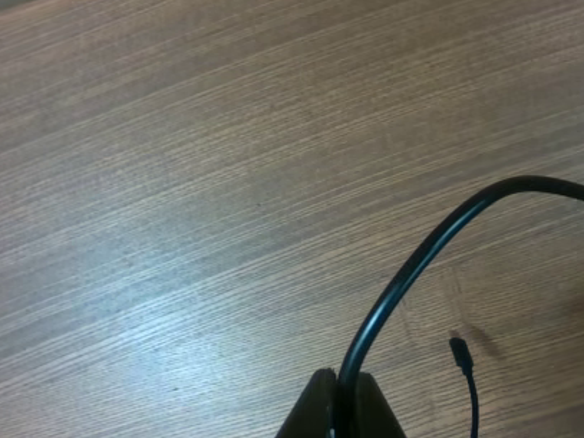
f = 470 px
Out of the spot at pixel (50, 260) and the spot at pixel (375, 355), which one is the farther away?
spot at pixel (50, 260)

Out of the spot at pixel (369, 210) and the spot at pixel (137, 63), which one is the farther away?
spot at pixel (137, 63)

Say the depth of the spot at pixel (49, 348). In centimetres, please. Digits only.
33.1

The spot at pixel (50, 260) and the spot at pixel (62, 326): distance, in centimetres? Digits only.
4.7

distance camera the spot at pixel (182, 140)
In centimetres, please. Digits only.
33.8

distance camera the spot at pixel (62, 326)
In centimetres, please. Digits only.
33.2

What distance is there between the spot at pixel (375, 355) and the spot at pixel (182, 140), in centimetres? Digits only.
19.7

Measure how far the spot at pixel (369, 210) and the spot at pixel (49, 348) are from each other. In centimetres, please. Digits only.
23.4

